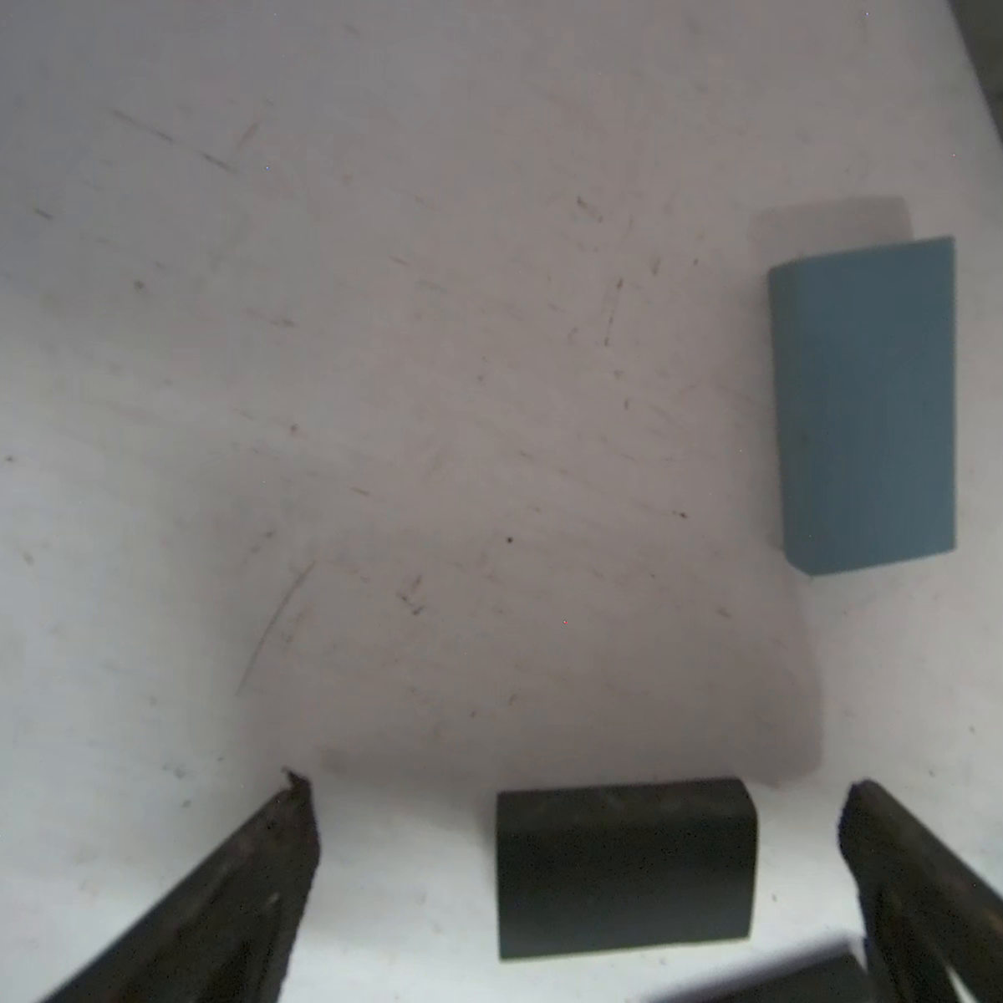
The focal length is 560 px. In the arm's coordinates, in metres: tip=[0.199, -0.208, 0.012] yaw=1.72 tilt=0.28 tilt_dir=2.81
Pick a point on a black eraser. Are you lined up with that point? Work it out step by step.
Black eraser: at (628, 869)
Spot straight below the gripper: (571, 808)
Gap right in the picture ≈ 0.009 m
Gap up in the picture ≈ -0.008 m
Picture right, in the arm's axes = (cos(yaw), sin(yaw)) = (cos(1.72), sin(1.72)) = (-0.149, 0.989)
Picture up, in the arm's axes = (-sin(yaw), cos(yaw)) = (-0.989, -0.149)
Move = gap right · picture right + gap up · picture up = 0.009 · (-0.149, 0.989) + (-0.008) · (-0.989, -0.149) = (0.007, 0.010) m
Target = tip + move = (0.199, -0.208) + (0.007, 0.010) = (0.206, -0.198) m
Distance to move = √(0.007² + 0.010²) = 0.012 m
Lined up (within 0.02 m)? 0.012 < 0.02, so yes
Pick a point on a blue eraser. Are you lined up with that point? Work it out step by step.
Blue eraser: at (860, 405)
Spot straight below the gripper: (571, 808)
Gap right in the picture ≈ 0.042 m
Gap up in the picture ≈ 0.062 m
Picture right, in the arm's axes = (cos(yaw), sin(yaw)) = (cos(1.72), sin(1.72)) = (-0.149, 0.989)
Picture up, in the arm's axes = (-sin(yaw), cos(yaw)) = (-0.989, -0.149)
Move = gap right · picture right + gap up · picture up = 0.042 · (-0.149, 0.989) + 0.062 · (-0.989, -0.149) = (-0.068, 0.032) m
Target = tip + move = (0.199, -0.208) + (-0.068, 0.032) = (0.131, -0.176) m
Distance to move = √((-0.068)² + 0.032²) = 0.075 m
Lined up (within 0.02 m)? 0.075 ≥ 0.02, so no
